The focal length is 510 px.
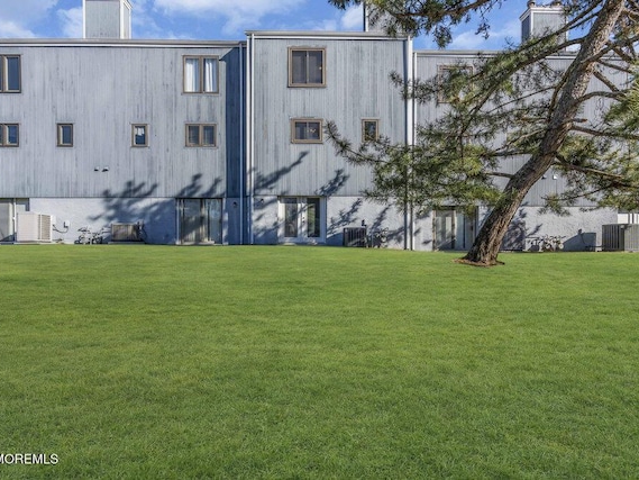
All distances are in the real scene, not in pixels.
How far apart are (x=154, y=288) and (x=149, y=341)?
126 inches

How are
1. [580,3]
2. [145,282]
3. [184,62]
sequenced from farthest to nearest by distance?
[184,62]
[580,3]
[145,282]

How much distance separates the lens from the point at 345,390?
404cm

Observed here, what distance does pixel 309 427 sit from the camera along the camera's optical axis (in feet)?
10.9

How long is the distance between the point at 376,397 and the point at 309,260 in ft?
28.8

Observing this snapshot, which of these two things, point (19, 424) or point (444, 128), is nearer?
point (19, 424)

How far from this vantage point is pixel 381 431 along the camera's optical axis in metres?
3.29

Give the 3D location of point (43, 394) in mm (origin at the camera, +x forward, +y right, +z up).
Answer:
(3844, -2115, -1177)

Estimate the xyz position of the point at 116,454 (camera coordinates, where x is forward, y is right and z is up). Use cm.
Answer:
(293, -118, -125)

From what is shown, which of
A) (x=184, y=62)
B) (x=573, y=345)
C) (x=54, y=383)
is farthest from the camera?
(x=184, y=62)

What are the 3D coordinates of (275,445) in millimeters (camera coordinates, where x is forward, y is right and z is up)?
(3070, -265, -1242)

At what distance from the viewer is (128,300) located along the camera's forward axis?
299 inches

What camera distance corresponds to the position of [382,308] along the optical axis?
732 centimetres

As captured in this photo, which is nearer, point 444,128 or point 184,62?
point 444,128

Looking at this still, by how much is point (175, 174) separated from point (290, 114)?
18.5 ft

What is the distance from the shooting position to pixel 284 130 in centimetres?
2177

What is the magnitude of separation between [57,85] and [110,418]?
73.4ft

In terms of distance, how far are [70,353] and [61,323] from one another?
4.71 ft

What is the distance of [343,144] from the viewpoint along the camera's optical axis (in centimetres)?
1198

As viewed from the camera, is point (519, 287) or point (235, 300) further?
point (519, 287)

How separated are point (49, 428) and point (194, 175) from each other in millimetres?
19614

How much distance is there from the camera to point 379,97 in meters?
22.0

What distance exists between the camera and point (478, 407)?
12.2 feet
